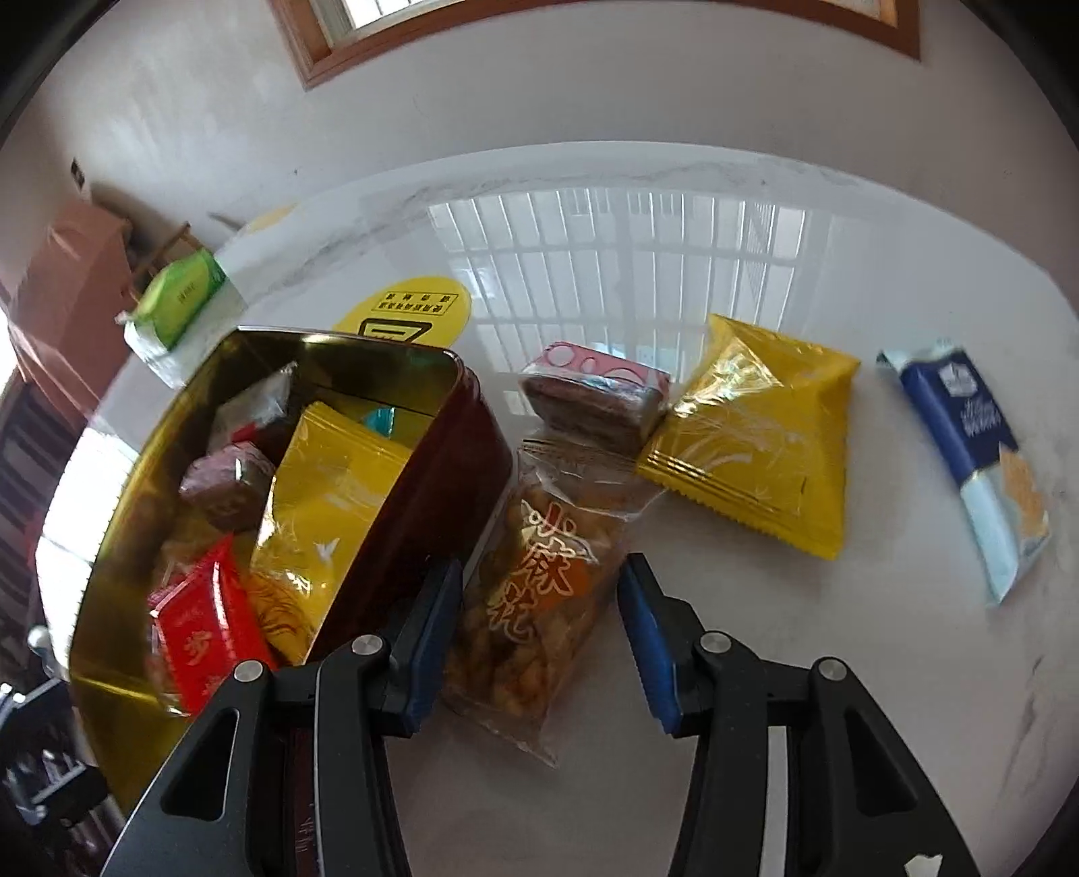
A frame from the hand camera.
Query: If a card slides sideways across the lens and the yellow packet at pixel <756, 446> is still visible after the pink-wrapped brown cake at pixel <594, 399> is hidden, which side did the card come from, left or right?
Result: Left.
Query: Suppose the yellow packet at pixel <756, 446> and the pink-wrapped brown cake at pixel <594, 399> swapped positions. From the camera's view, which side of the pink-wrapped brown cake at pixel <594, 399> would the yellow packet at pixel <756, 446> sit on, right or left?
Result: Left.
